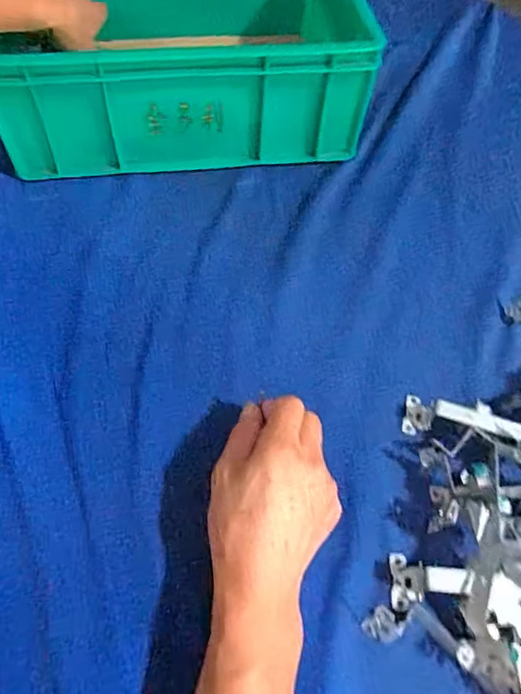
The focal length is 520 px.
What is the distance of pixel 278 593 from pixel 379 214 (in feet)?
1.31

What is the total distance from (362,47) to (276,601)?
1.561ft

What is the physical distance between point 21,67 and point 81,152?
0.382ft

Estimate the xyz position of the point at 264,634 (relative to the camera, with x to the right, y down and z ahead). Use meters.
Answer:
(0.002, 0.161, 0.313)

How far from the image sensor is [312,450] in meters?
0.36

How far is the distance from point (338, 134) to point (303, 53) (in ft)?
0.37

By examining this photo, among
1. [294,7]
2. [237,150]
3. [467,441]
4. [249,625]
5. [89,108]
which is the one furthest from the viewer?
[294,7]

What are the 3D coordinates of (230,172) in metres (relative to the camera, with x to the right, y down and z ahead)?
(-0.035, -0.202, 0.572)

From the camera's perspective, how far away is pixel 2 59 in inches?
16.87

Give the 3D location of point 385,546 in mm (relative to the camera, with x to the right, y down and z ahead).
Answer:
(88, 139, 386)

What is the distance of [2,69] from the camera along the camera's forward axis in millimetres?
433

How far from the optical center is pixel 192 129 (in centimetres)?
53.4

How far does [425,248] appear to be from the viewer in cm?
54.5

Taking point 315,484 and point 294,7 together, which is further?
point 294,7

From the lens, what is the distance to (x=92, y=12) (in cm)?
47.6

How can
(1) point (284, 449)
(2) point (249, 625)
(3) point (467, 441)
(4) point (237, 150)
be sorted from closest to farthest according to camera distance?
(2) point (249, 625), (1) point (284, 449), (3) point (467, 441), (4) point (237, 150)

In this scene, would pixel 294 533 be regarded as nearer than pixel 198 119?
Yes

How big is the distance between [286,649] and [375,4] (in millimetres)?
839

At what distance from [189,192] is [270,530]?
0.37 m

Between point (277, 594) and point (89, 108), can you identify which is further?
point (89, 108)

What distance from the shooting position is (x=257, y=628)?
0.31 metres

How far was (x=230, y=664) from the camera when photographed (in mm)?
302

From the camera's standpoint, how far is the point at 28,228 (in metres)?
0.54
